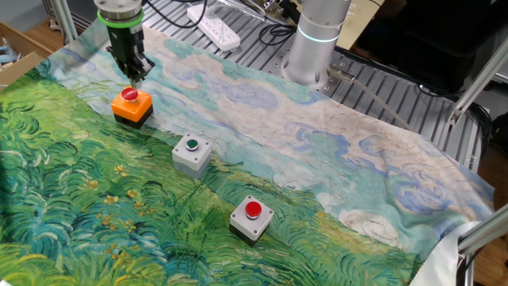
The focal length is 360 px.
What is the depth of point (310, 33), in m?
1.01
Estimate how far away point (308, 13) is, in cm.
98.2
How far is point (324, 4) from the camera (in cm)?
93.5
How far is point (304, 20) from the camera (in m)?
1.01
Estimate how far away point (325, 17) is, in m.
0.96
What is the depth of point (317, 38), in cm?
101.5
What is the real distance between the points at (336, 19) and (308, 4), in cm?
8.5
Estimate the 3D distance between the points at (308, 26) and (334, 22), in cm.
7.2
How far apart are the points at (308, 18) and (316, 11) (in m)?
0.04
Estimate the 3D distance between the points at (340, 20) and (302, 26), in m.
0.10
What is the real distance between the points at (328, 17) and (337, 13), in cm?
2.6
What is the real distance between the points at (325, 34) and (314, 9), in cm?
7.8
